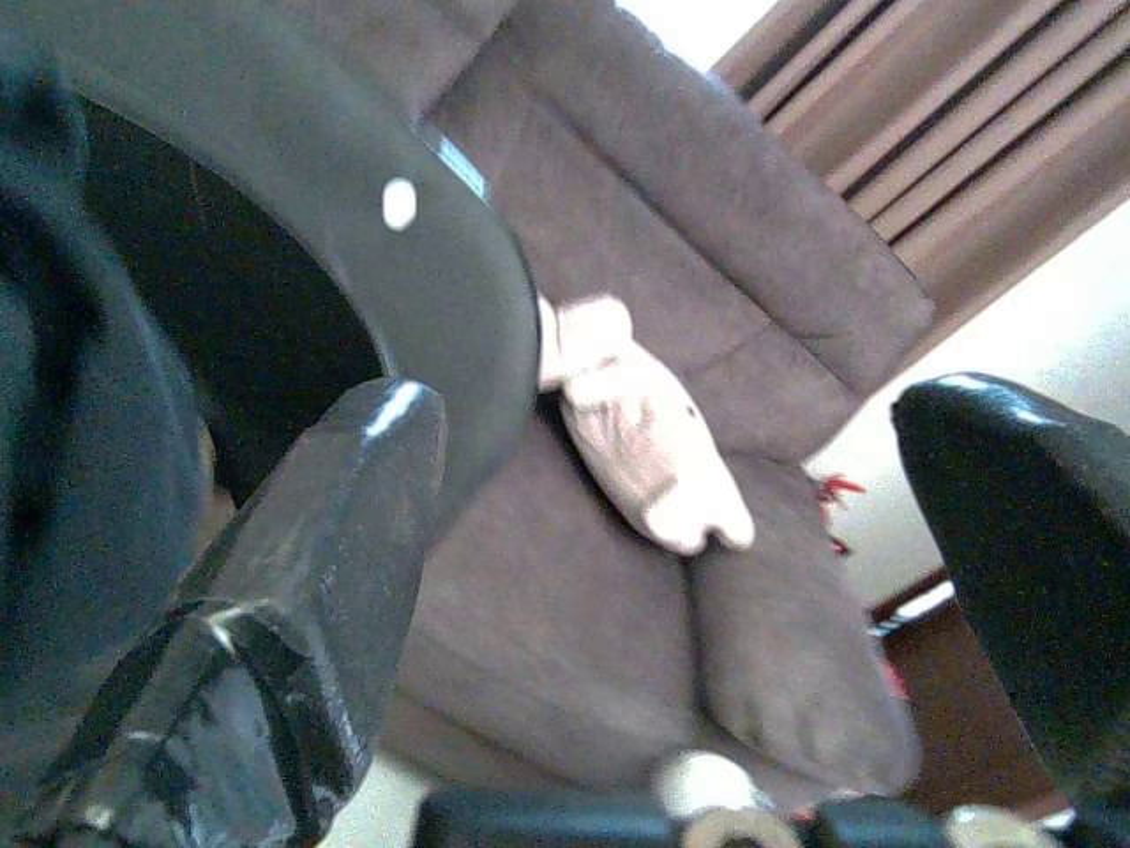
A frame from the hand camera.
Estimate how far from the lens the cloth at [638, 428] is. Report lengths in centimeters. Approx. 86.3 centimeters.
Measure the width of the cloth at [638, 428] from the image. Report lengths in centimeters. Approx. 15.7 centimeters.
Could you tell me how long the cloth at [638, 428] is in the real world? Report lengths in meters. Approx. 0.365 meters.
